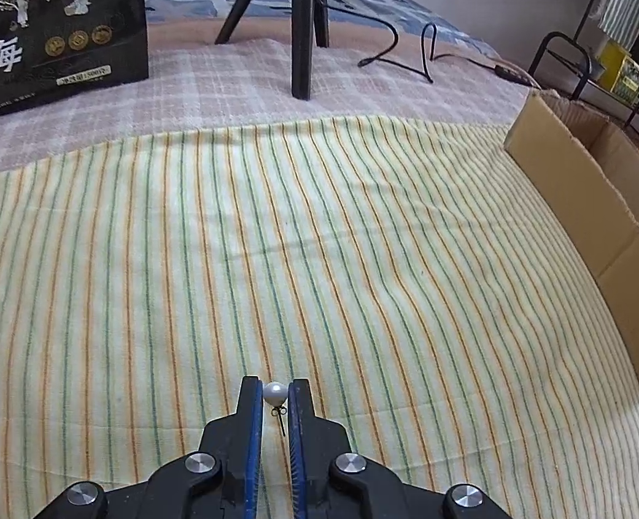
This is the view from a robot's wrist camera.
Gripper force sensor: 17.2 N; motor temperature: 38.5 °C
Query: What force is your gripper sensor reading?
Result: My gripper force sensor is reading 17.2 N.
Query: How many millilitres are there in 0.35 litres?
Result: There are 350 millilitres in 0.35 litres.
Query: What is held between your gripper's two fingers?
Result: A small white pearl-like bead
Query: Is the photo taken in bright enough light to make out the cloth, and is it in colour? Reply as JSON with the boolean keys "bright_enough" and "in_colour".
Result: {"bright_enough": true, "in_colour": true}
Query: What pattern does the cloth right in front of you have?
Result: Orange and green stripes
Query: Judging by depth only, is the point at pixel (302, 5) nearer to the viewer than the white pearl earring at pixel (274, 394)? True or false?
Result: False
Query: Looking at this photo, what's the depth of the striped cloth at pixel (148, 287) in inches?
Result: Its depth is about 6 inches.
Query: What's the distance between the surface at (468, 194) and the surface at (526, 149) in inches?
Result: Just about 4 inches.
